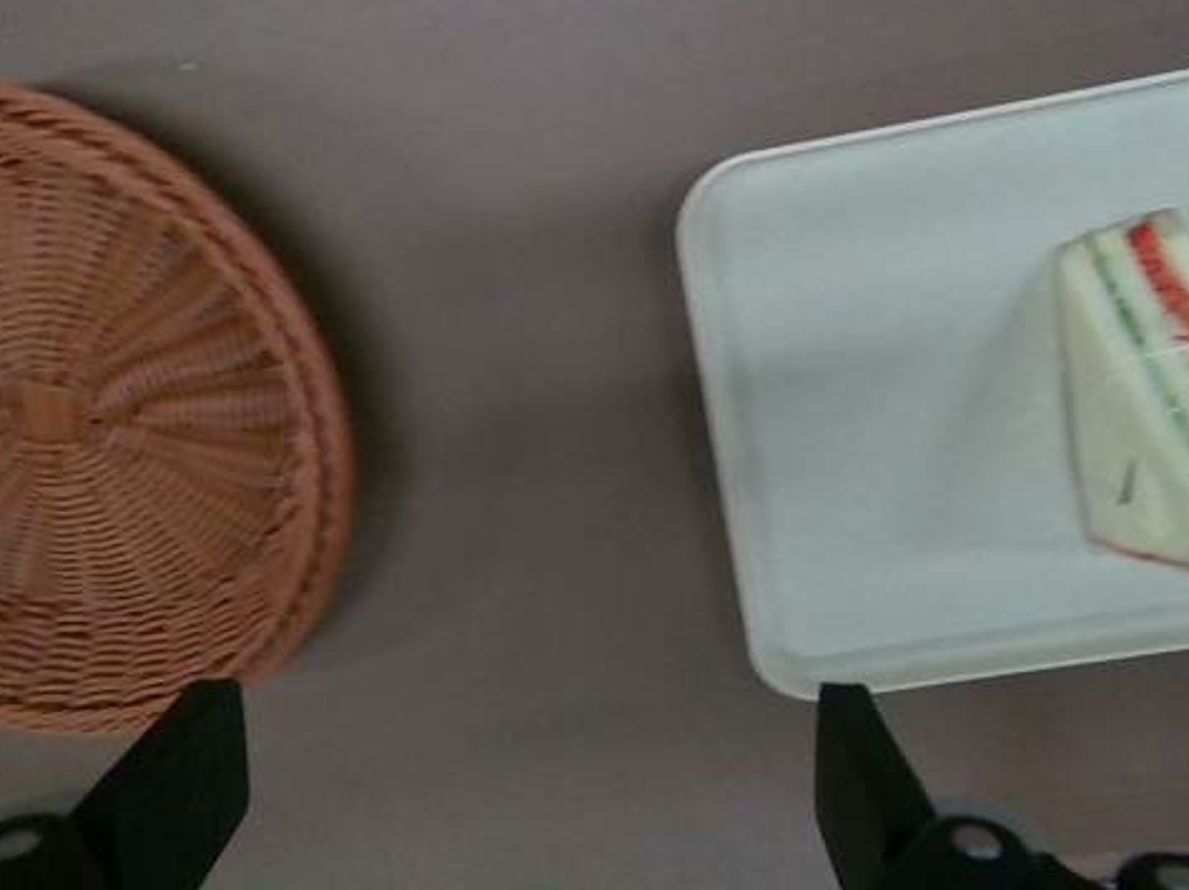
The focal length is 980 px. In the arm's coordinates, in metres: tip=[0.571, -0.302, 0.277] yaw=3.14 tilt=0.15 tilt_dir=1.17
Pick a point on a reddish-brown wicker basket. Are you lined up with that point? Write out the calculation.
Reddish-brown wicker basket: at (38, 407)
Spot straight below the gripper: (614, 317)
Offset right in the picture ≈ -0.261 m
Offset up in the picture ≈ -0.037 m
Picture right, in the arm's axes = (cos(yaw), sin(yaw)) = (cos(3.14), sin(3.14)) = (-1.000, 0.002)
Picture up, in the arm's axes = (-sin(yaw), cos(yaw)) = (-0.002, -1.000)
Move = offset right × picture right + offset up × picture up = -0.261 × (-1.000, 0.002) + (-0.037) × (-0.002, -1.000) = (0.261, 0.036) m
Goal = tip + move = (0.571, -0.302) + (0.261, 0.036) = (0.832, -0.266) m
Length of the move = √(0.261² + 0.036²) = 0.263 m
Lined up (within 0.02 m)? 0.263 ≥ 0.02, so no
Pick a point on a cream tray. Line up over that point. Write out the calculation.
Cream tray: at (856, 372)
Spot straight below the gripper: (614, 317)
Offset right in the picture ≈ 0.106 m
Offset up in the picture ≈ -0.026 m
Picture right, in the arm's axes = (cos(yaw), sin(yaw)) = (cos(3.14), sin(3.14)) = (-1.000, 0.002)
Picture up, in the arm's axes = (-sin(yaw), cos(yaw)) = (-0.002, -1.000)
Move = offset right × picture right + offset up × picture up = 0.106 × (-1.000, 0.002) + (-0.026) × (-0.002, -1.000) = (-0.106, 0.026) m
Goal = tip + move = (0.571, -0.302) + (-0.106, 0.026) = (0.465, -0.276) m
Length of the move = √((-0.106)² + 0.026²) = 0.109 m
Lined up to begin with (within 0.02 m)? 0.109 ≥ 0.02, so no
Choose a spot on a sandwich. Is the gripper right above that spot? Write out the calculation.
Sandwich: at (1185, 427)
Spot straight below the gripper: (614, 317)
Offset right in the picture ≈ 0.214 m
Offset up in the picture ≈ -0.027 m
Picture right, in the arm's axes = (cos(yaw), sin(yaw)) = (cos(3.14), sin(3.14)) = (-1.000, 0.002)
Picture up, in the arm's axes = (-sin(yaw), cos(yaw)) = (-0.002, -1.000)
Move = offset right × picture right + offset up × picture up = 0.214 × (-1.000, 0.002) + (-0.027) × (-0.002, -1.000) = (-0.214, 0.027) m
Goal = tip + move = (0.571, -0.302) + (-0.214, 0.027) = (0.357, -0.275) m
Length of the move = √((-0.214)² + 0.027²) = 0.216 m
Lined up (within 0.02 m)? 0.216 ≥ 0.02, so no
